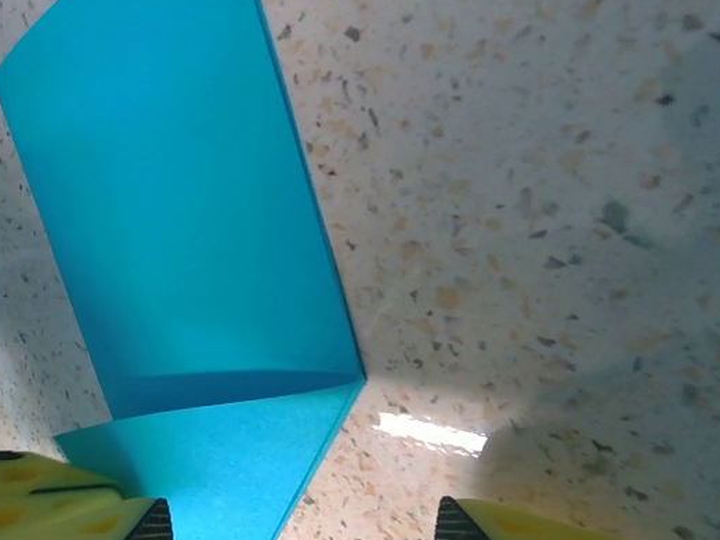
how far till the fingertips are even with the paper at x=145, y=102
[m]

0.061 m.

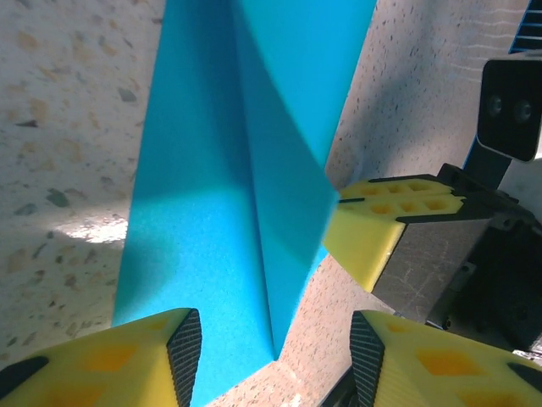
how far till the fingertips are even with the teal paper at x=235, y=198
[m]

0.034 m.

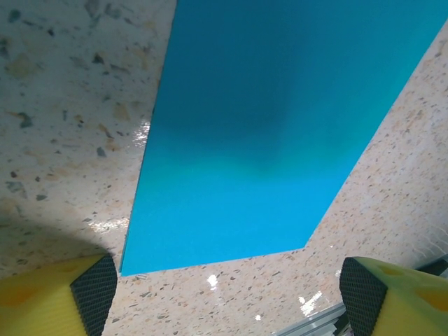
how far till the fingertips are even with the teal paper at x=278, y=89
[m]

0.016 m.

